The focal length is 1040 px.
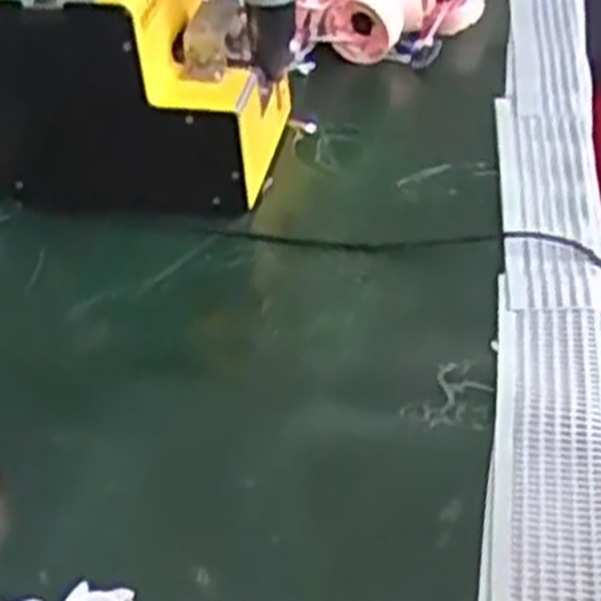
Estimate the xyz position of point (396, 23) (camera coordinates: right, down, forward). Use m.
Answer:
(0.073, -0.210, 0.800)

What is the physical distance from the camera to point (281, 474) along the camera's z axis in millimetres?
519

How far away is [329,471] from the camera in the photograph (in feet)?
1.685

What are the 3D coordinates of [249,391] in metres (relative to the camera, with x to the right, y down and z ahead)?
(-0.029, 0.052, 0.589)

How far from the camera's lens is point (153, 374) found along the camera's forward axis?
60.3 centimetres

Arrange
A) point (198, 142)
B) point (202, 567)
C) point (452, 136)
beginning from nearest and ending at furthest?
point (202, 567) < point (198, 142) < point (452, 136)

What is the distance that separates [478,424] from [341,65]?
40.5 centimetres

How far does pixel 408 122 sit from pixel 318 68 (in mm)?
82

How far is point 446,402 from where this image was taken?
0.533 m

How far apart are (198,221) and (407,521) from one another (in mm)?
281

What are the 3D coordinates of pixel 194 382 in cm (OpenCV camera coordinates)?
(-6.0, 4.7, 59.3)

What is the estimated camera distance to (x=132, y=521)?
0.504 meters

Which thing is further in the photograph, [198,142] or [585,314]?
[198,142]

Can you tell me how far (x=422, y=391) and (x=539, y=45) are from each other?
1.232ft

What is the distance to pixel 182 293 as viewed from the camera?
649mm

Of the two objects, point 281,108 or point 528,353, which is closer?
point 528,353

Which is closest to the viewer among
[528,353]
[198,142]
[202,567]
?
[202,567]

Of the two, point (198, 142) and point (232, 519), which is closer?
point (232, 519)

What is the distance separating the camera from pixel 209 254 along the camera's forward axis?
665mm

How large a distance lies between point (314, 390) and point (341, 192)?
0.173 m

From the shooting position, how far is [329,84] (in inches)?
31.71

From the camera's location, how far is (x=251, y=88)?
2.187 feet

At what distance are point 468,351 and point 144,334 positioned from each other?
0.194 metres
